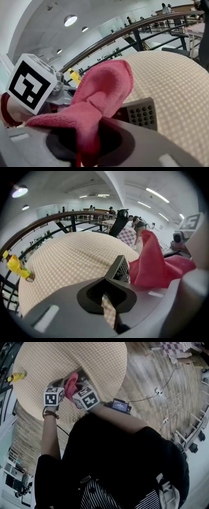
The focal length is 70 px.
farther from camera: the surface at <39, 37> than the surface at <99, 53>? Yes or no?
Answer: no
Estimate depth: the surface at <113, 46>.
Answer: 20.7 ft
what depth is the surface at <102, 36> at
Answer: 19.8 ft
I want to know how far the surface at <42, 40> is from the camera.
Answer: 9.8 ft
